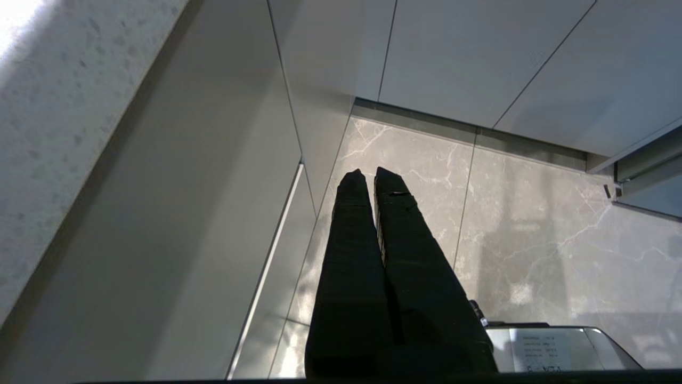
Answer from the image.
| camera range to pixel (315, 244) | 89cm |
| which farther pixel (266, 321) or pixel (423, 200) | pixel (423, 200) |
| pixel (553, 70) camera distance | 69cm |
| camera-to-pixel (596, 289) distance | 88cm |
| distance pixel (423, 200) to pixel (432, 219) | 6cm |
